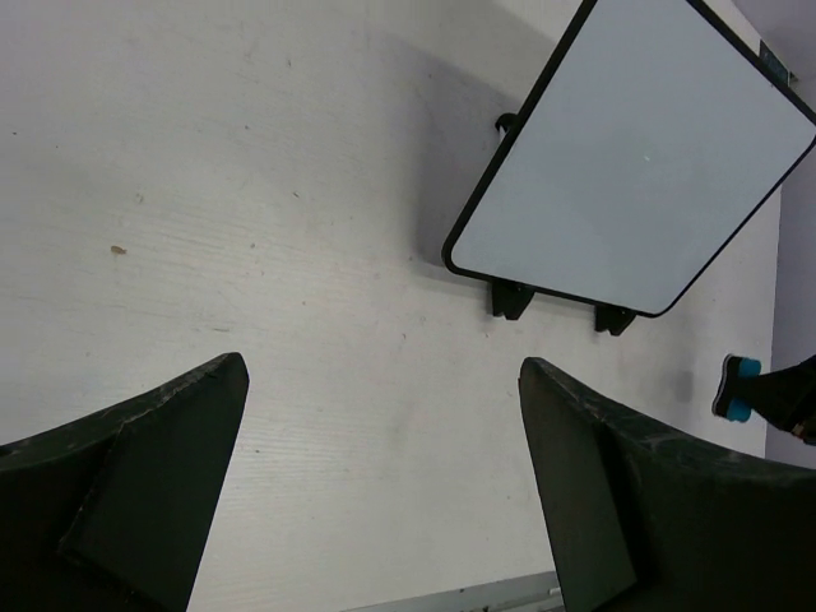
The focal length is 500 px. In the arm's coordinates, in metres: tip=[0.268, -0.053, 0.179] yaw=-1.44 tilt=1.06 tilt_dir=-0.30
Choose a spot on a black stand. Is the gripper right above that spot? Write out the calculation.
Black stand: pixel (613, 319)
Going straight down, the gripper lands at: (216, 347)
Offset right in the image ≈ 0.358 m
Offset up in the image ≈ 0.018 m
Image right, in the arm's axes = (cos(yaw), sin(yaw)) = (cos(-1.44), sin(-1.44)) = (0.130, -0.991)
Image up, in the arm's axes = (-sin(yaw), cos(yaw)) = (0.991, 0.130)
Move = offset right · image right + offset up · image up = 0.358 · (0.130, -0.991) + 0.018 · (0.991, 0.130) = (0.064, -0.352) m
New position = tip + move = (0.268, -0.053) + (0.064, -0.352) = (0.332, -0.405) m
Length of the move = √(0.064² + (-0.352)²) = 0.358 m
Lined up (within 0.02 m)? 0.358 ≥ 0.02, so no
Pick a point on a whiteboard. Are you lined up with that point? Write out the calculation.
Whiteboard: pixel (653, 137)
Going straight down, the gripper lands at: (216, 347)
Offset right in the image ≈ 0.263 m
Offset up in the image ≈ 0.144 m
Image right, in the arm's axes = (cos(yaw), sin(yaw)) = (cos(-1.44), sin(-1.44)) = (0.130, -0.991)
Image up, in the arm's axes = (-sin(yaw), cos(yaw)) = (0.991, 0.130)
Move = offset right · image right + offset up · image up = 0.263 · (0.130, -0.991) + 0.144 · (0.991, 0.130) = (0.177, -0.242) m
New position = tip + move = (0.268, -0.053) + (0.177, -0.242) = (0.445, -0.295) m
Length of the move = √(0.177² + (-0.242)²) = 0.300 m
Lined up (within 0.02 m)? 0.300 ≥ 0.02, so no
